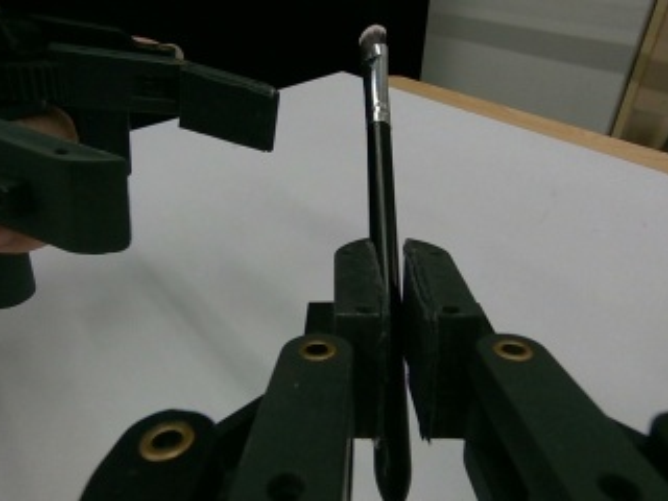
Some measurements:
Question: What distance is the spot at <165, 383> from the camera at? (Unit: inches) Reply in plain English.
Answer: The spot at <165, 383> appears at a camera distance of 8.5 inches.

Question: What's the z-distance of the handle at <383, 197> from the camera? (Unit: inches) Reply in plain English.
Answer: The handle at <383, 197> has a depth from the camera of 4.1 inches.

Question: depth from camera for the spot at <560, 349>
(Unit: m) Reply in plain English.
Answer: The spot at <560, 349> is at a depth of 0.220 meters.

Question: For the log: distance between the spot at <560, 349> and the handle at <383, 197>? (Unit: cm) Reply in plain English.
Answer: The segment joining the spot at <560, 349> and the handle at <383, 197> has a length of 16.6 centimeters.

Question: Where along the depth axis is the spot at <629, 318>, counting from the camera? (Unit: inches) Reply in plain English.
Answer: The spot at <629, 318> has a depth from the camera of 9.2 inches.

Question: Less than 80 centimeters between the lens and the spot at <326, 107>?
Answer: Yes

